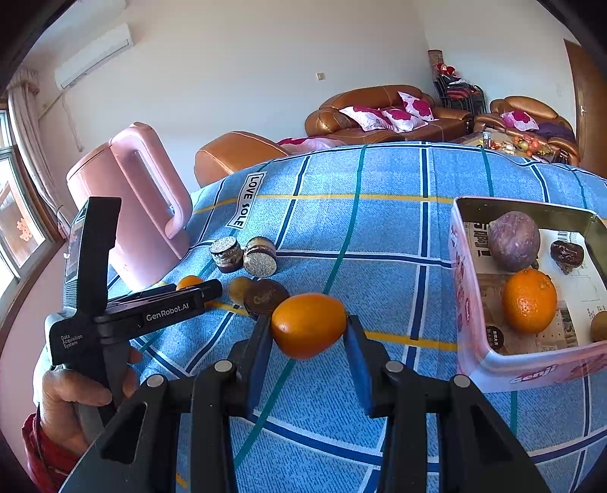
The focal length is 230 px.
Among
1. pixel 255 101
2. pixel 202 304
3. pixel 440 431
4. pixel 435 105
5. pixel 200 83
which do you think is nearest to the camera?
pixel 440 431

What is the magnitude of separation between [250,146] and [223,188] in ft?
2.510

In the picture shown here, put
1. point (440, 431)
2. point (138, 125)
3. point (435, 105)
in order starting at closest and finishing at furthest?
point (440, 431), point (138, 125), point (435, 105)

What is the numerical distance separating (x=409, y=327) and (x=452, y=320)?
0.033 metres

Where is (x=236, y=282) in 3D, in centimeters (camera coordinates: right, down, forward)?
(-6.1, 1.9, 20.0)

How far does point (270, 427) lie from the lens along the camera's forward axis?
0.386ft

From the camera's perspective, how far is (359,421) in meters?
0.107

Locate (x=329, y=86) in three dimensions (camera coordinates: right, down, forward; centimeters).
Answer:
(26.1, -196.4, 207.7)

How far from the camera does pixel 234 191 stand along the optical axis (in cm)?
33.7

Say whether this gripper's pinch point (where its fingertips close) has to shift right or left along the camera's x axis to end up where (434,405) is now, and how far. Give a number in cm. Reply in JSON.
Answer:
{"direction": "right", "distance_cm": 4.2}

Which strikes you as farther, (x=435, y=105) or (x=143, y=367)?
(x=435, y=105)

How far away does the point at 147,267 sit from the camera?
0.278 m

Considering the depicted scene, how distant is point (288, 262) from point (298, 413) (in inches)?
5.87

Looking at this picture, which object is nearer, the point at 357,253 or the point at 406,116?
the point at 357,253

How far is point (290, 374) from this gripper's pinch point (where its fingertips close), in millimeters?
45

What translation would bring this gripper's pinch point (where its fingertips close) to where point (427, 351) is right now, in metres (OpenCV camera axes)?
(0.078, 0.023, 0.000)

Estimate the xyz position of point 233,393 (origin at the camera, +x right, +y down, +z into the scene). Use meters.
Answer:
(-0.024, 0.043, 0.065)

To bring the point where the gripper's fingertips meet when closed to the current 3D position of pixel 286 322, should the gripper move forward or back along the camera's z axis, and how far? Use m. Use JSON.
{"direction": "back", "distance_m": 0.023}

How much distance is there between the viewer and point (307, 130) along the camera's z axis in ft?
7.159

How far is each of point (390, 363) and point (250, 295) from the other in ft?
0.430

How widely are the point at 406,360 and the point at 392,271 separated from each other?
8.0 centimetres

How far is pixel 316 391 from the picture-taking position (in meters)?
0.131

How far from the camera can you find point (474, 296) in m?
0.101

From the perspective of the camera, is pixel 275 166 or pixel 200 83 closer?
pixel 275 166

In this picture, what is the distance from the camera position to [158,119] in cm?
147.2

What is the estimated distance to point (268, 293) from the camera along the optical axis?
0.183 meters

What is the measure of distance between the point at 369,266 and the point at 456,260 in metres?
0.077
